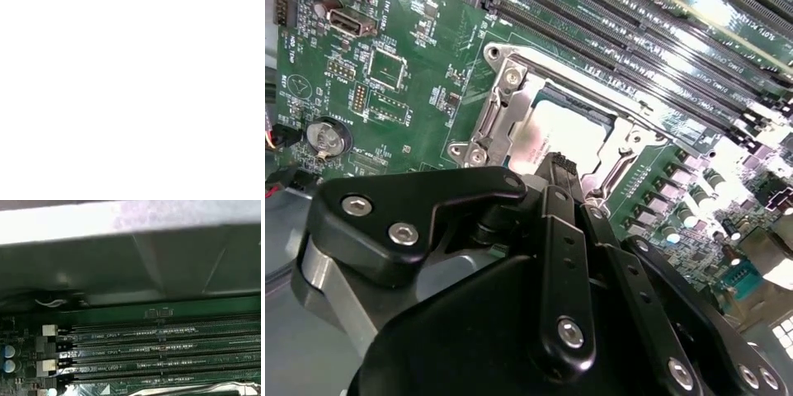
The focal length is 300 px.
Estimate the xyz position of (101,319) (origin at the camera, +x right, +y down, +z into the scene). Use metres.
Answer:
(-0.018, 0.014, 0.195)

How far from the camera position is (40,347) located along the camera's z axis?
0.20m

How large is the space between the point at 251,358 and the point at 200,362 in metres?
0.03

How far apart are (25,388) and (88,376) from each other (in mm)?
41

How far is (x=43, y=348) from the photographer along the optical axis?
0.20 m

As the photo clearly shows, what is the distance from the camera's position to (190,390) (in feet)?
0.58

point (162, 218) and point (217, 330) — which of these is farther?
point (217, 330)

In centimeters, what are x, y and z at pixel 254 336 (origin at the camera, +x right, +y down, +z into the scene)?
(7.7, 2.4, 17.7)

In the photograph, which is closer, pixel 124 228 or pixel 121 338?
pixel 124 228

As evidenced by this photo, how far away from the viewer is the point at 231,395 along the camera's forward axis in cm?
17.4

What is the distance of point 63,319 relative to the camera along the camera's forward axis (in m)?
0.20

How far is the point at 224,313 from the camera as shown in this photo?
7.20 inches

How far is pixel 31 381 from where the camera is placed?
197mm

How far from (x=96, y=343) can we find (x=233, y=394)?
0.09 m

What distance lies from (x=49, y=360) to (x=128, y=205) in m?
0.15

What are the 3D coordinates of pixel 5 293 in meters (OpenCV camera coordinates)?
(-0.060, -0.002, 0.154)

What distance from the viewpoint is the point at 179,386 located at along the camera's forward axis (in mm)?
180

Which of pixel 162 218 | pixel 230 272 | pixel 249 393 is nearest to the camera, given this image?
pixel 162 218

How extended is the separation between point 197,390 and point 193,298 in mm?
58

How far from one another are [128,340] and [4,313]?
0.274ft

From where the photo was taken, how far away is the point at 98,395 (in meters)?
0.19

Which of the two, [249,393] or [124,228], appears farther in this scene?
[249,393]

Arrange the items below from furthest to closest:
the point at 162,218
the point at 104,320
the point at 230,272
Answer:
the point at 104,320 → the point at 230,272 → the point at 162,218
